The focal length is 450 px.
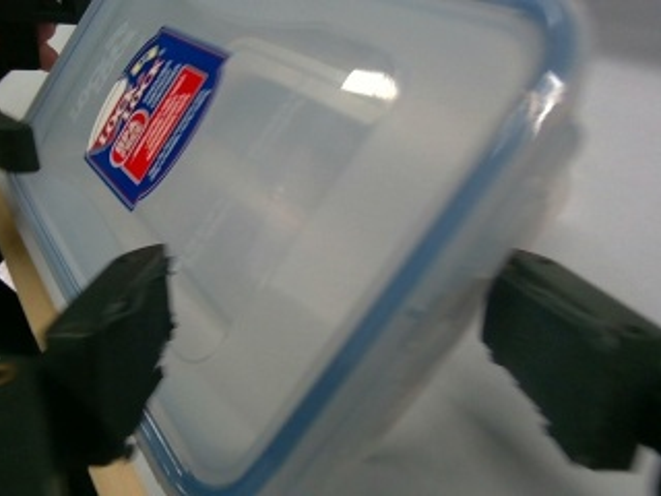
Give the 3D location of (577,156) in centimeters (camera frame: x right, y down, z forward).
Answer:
(8.0, -3.0, 15.4)

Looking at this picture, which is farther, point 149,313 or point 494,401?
point 494,401

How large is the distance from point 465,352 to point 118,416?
10.5 cm

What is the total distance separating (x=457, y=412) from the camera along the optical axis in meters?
0.137

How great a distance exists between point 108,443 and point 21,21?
0.781ft

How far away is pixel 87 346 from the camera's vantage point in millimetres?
64

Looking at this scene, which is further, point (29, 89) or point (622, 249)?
point (29, 89)

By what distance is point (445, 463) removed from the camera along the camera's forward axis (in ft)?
0.434

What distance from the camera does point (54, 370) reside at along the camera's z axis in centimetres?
6.5

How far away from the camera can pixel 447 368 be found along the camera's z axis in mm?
143

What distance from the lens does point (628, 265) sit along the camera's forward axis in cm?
13.7

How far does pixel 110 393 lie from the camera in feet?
0.226

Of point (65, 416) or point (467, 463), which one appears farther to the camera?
point (467, 463)

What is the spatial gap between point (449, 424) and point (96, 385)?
0.343 feet

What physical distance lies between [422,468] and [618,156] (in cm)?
11.5

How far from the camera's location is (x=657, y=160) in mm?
146

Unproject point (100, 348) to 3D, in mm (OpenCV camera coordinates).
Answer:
(-35, 15, 65)

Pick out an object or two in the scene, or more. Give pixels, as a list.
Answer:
- container (317, 187)
